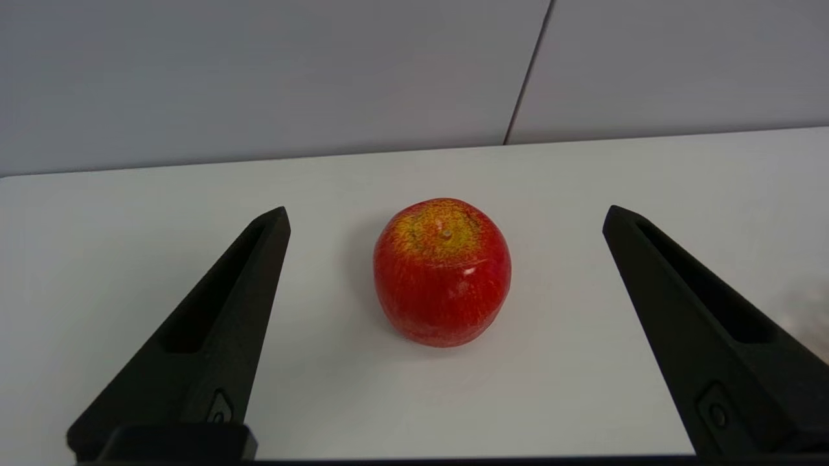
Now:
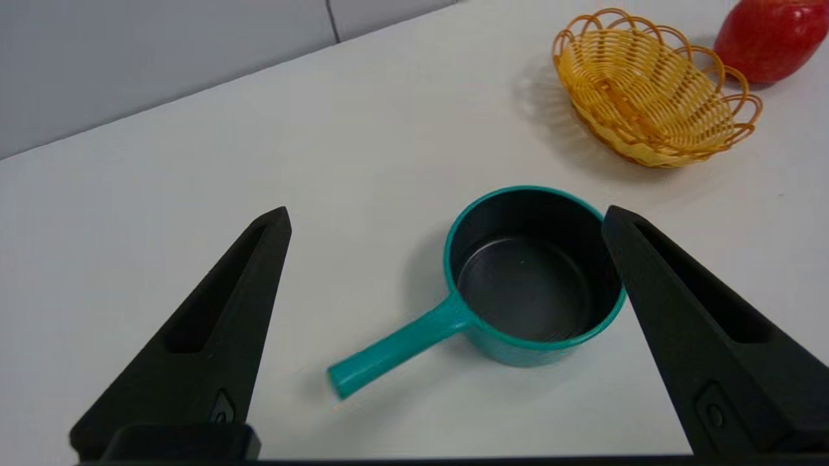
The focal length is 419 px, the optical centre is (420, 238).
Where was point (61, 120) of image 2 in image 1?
[91, 151]
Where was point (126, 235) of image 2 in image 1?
hidden
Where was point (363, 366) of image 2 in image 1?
out of view
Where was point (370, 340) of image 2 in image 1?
out of view
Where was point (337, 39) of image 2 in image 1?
[502, 137]
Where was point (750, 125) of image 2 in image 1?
out of view
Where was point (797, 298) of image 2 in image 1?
out of view
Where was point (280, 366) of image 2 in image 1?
out of view
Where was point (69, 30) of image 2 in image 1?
[137, 51]
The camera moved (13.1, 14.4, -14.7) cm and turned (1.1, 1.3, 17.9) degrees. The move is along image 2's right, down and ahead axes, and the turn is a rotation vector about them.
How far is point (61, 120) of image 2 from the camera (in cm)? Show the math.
In image 1: (91, 151)
Lens distortion: small
With the camera's turn undone = (91, 151) rotated by (-1.1, -1.3, -17.9) degrees = (66, 266)
Parallax in y = 266 − 120 = 146 px
Pixels from centre = 266 − 238 = 28 px
Depth = (focal length × move down − pixels from centre × move ahead) / parallax = (419 × 14.4 − 28 × (-14.7)) / 146 = (6033.6 − (-411.6)) / 146 = 6445.2 / 146 = 44.1 cm
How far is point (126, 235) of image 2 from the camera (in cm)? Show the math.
In image 1: hidden, so can't triangulate
Depth ≈ 37.4 cm
